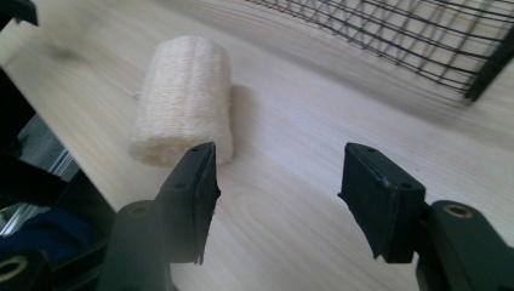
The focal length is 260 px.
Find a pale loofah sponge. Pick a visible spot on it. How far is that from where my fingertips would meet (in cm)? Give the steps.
Where the fingertips would meet: at (277, 160), depth ≈ 11.2 cm
Pale loofah sponge: at (182, 118), depth ≈ 15.0 cm
Ahead = object depth − fingertip depth = 15.0 − 11.2 = 3.8 cm
Right of the fingertips ≈ -5.1 cm
Down from the fingertips ≈ -2.2 cm
Straight-line distance = √(ahead² + right² + down²) = √(3.8² + (-5.1)² + (-2.2)²) = 6.7 cm
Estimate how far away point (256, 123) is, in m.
0.198
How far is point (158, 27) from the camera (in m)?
0.279
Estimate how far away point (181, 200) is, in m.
0.069
